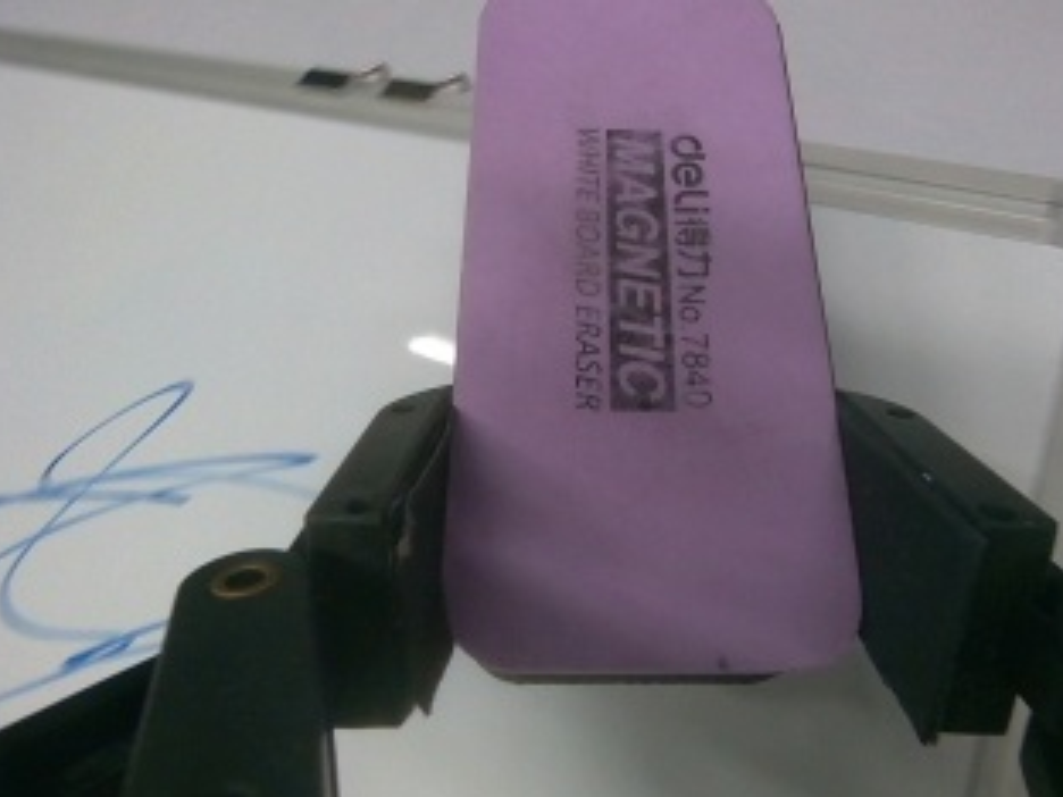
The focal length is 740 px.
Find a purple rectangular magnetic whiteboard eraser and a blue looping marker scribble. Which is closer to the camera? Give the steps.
Purple rectangular magnetic whiteboard eraser: pixel (652, 546), depth ≈ 8.9 cm
Blue looping marker scribble: pixel (124, 485), depth ≈ 19.0 cm
Compare the depths: 8.9 < 19.0
Closer to the camera: purple rectangular magnetic whiteboard eraser
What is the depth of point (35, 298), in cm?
23.1
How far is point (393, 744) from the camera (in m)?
0.148
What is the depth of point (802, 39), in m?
0.217
